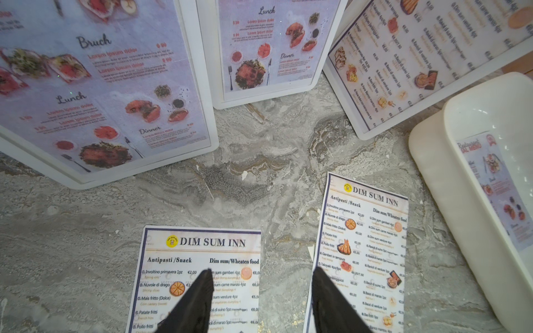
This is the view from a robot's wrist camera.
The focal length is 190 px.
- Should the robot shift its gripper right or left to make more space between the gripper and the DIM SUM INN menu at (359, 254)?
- Left
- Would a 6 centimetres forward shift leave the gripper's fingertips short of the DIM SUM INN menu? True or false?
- True
